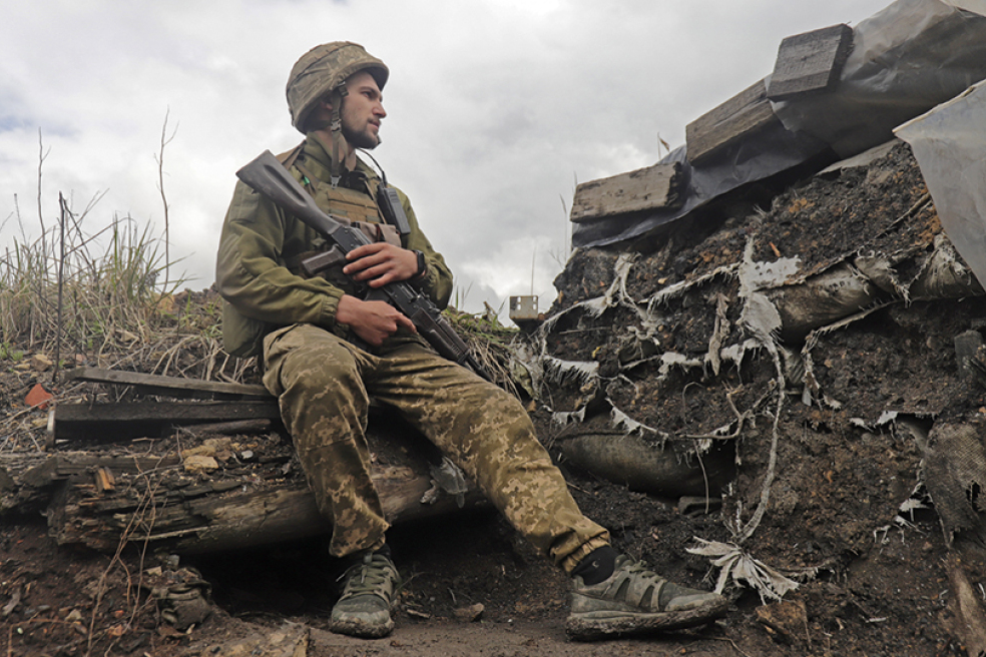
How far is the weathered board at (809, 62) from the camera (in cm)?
230.7
